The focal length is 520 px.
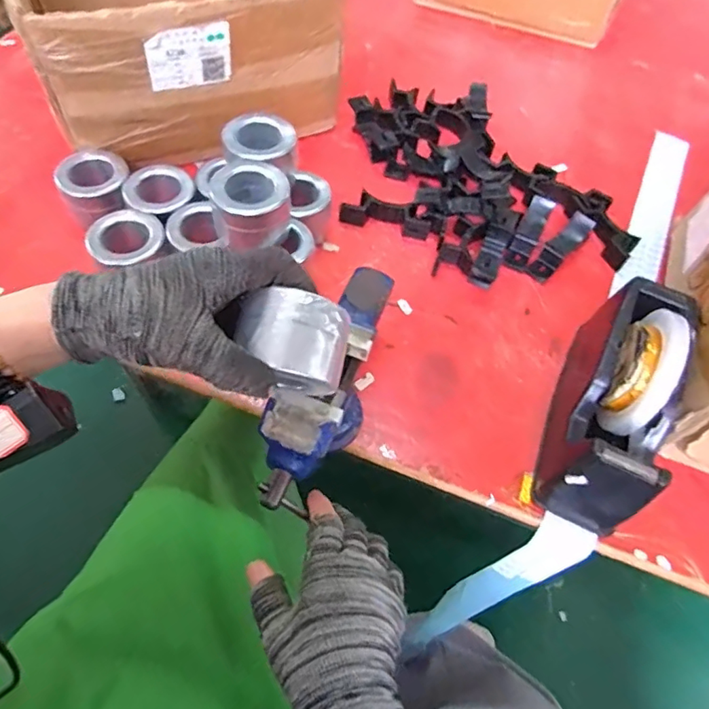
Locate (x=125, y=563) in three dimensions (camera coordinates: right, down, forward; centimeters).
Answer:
(-22.9, 21.0, 52.4)

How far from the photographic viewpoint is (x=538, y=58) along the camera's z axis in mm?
806

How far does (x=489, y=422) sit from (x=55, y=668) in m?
0.441

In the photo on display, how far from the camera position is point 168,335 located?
0.912ft

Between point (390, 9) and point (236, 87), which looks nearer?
point (236, 87)

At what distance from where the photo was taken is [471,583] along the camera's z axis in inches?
20.73

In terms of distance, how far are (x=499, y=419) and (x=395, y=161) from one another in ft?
1.143

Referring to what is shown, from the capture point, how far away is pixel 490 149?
2.160 ft

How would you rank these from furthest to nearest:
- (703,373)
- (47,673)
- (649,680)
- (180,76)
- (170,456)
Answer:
(649,680)
(170,456)
(180,76)
(47,673)
(703,373)

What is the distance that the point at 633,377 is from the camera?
0.395 metres

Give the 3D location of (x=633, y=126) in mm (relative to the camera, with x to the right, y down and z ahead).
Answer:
(394, -322, 739)

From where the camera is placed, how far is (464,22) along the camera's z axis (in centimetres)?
85.1

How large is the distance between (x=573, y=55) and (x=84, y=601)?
978 millimetres

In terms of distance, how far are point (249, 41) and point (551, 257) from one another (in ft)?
1.268

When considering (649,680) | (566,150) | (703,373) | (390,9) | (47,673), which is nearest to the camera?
(703,373)

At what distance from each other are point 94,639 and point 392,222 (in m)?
0.511

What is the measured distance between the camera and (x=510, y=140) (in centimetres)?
67.8

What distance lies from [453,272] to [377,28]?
56.4 centimetres

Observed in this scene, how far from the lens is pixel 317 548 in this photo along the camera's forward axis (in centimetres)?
34.3

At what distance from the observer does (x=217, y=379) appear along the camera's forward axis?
281mm

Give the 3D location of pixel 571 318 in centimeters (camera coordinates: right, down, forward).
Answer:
(22.6, -3.8, 54.4)

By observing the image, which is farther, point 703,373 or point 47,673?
point 47,673

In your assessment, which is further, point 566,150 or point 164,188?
point 566,150
